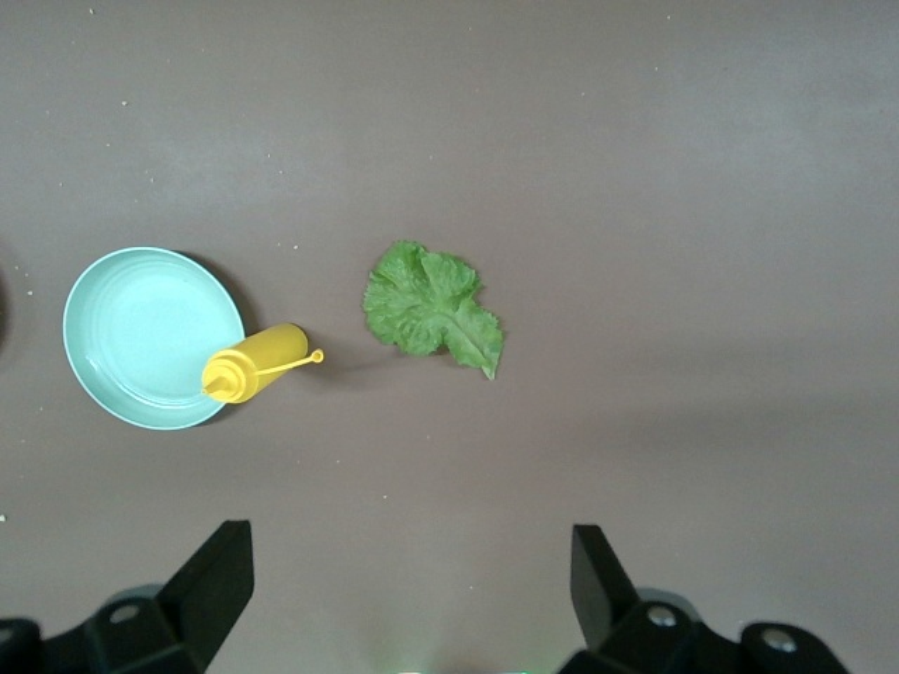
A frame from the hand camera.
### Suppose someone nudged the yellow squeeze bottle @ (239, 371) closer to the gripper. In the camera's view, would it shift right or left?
right

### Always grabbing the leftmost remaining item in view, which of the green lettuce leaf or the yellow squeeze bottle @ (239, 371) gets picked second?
the green lettuce leaf

